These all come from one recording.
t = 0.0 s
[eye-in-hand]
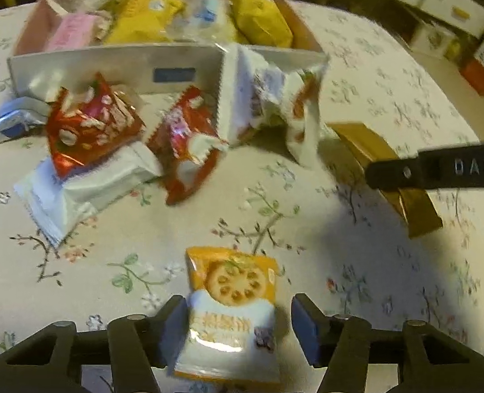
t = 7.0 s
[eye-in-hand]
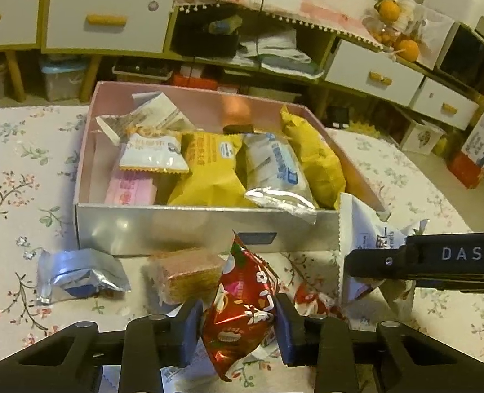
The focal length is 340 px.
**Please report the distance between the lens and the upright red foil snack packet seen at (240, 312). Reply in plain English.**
I'd say 12.8 centimeters.

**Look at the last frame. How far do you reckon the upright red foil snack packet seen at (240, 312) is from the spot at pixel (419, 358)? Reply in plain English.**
~7.3 centimeters

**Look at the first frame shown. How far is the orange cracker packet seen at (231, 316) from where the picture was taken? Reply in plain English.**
Maybe 14.4 centimeters.

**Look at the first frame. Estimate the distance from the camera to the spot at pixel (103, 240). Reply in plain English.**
Depth: 17.9 centimeters.

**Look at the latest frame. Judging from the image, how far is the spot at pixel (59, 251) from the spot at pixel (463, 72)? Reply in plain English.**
Looks like 166.2 centimeters.

